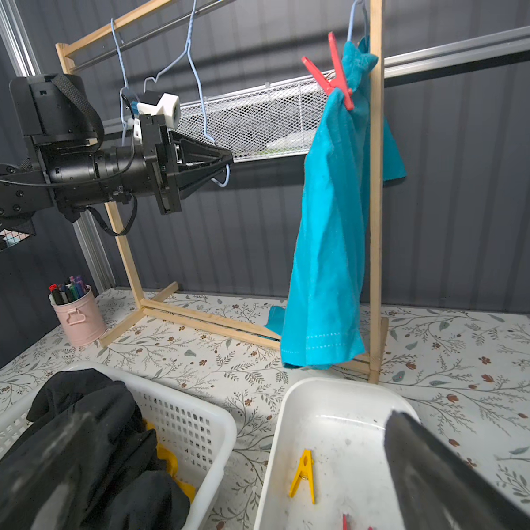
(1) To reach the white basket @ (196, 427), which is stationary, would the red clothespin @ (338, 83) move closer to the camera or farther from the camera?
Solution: farther
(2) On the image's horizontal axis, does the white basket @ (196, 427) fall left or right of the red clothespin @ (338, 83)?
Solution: left
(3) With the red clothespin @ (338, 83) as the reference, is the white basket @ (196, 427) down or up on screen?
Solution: down
